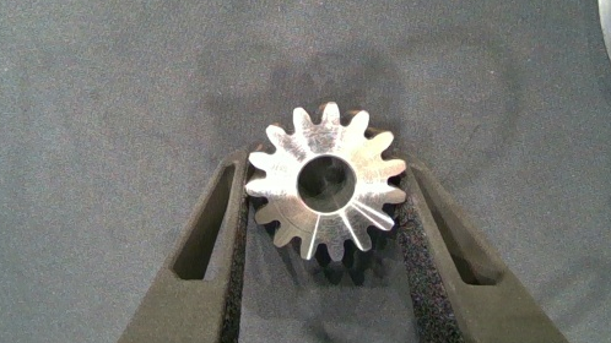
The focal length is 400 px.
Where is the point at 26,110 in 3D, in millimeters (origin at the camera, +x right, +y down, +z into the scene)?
(-90, -20, 123)

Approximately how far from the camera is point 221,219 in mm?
102

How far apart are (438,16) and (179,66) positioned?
82 millimetres

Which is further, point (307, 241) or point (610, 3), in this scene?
point (610, 3)

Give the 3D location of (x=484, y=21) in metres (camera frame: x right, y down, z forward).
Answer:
(0.055, -0.046, 0.125)

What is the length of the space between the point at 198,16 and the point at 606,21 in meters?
0.125

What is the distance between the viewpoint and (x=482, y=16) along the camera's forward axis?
0.125m

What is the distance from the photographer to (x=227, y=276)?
75mm

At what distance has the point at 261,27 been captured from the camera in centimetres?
12.3

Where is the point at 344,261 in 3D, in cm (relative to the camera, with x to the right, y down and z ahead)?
(1.3, 3.0, 13.5)

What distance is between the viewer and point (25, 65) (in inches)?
4.77

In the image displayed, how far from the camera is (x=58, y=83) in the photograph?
0.122 metres

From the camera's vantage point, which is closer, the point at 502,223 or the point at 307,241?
the point at 307,241

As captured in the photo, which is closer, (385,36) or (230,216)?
(230,216)

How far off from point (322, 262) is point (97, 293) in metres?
0.078

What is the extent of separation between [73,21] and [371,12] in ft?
0.303

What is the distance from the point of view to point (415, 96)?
0.128 metres

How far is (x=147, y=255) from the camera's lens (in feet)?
0.433

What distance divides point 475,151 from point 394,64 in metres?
0.039

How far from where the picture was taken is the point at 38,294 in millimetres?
133
